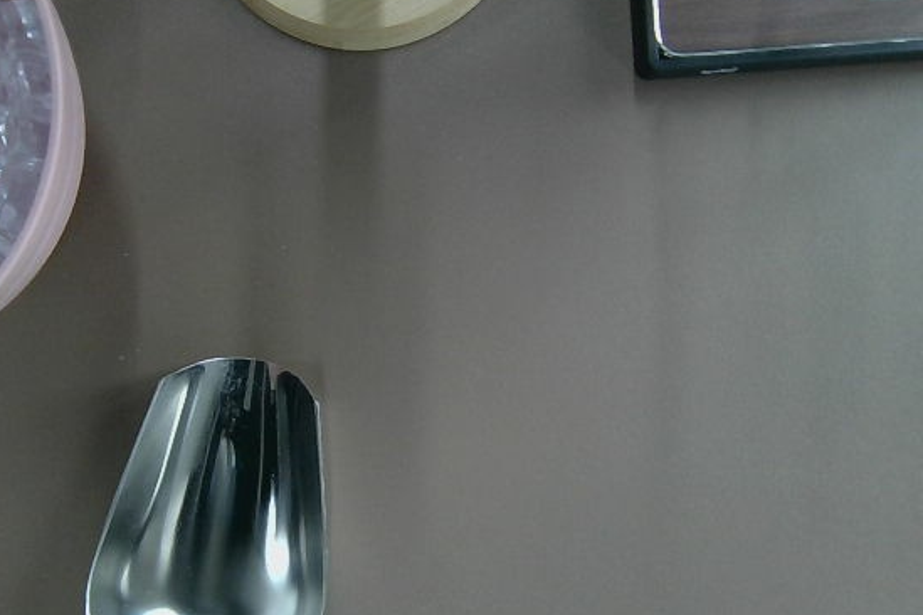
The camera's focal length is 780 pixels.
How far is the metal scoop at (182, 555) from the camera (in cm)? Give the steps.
Real size: about 9.5 cm
Endpoints: (96, 552), (325, 560)
Size in pixels = sqrt((325 - 96)^2 + (560 - 552)^2) = 229 px
Depth = focal length * real size / size in pixels = 780 * 9.5 / 229 = 32.4 cm
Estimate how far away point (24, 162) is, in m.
0.292
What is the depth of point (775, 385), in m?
0.352
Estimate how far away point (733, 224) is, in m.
0.349
